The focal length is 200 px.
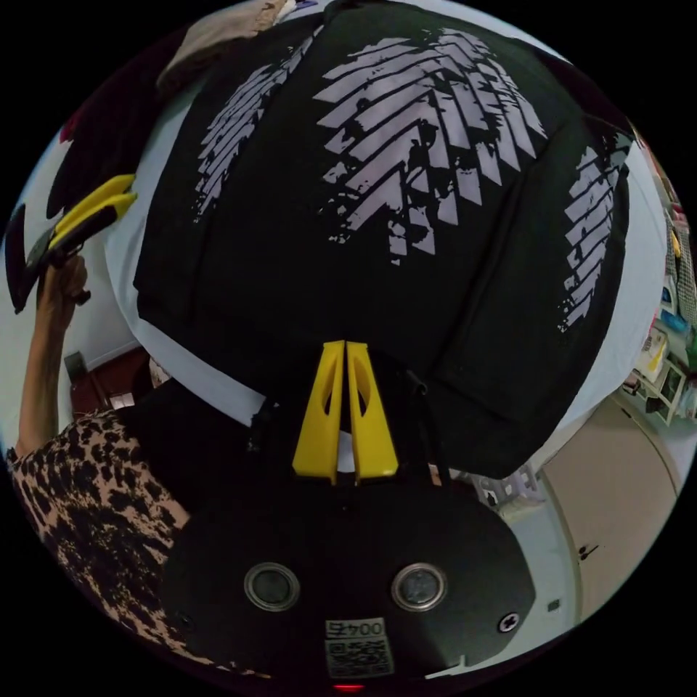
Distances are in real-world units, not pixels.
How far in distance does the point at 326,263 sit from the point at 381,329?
0.234ft

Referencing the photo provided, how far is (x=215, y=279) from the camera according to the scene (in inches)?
6.84

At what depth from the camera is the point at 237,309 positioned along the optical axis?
18.2cm

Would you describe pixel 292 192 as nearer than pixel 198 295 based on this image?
Yes

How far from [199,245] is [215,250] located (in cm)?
2.9

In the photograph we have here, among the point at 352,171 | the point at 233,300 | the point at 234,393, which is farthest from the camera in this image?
the point at 234,393

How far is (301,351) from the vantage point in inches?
7.35

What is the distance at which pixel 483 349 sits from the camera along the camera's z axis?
0.151 meters

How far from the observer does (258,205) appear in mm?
141

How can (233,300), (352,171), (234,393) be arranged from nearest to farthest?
(352,171)
(233,300)
(234,393)

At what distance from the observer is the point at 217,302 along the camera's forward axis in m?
0.183

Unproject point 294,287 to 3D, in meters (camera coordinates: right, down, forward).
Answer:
(-0.046, -0.057, 0.165)

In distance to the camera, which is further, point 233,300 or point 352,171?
point 233,300

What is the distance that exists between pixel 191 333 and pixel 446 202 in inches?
11.74

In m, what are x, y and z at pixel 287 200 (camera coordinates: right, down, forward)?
(-0.051, -0.129, 0.137)

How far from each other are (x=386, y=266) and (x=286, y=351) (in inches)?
4.68

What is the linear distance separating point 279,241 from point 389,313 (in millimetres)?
112

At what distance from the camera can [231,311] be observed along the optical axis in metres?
0.184

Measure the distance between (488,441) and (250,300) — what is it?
0.974 ft

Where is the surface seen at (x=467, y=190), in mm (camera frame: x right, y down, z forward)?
(93, -127, 110)

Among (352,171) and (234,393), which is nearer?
(352,171)

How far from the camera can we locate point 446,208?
120 millimetres

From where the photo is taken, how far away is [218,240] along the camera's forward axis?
15.8 centimetres
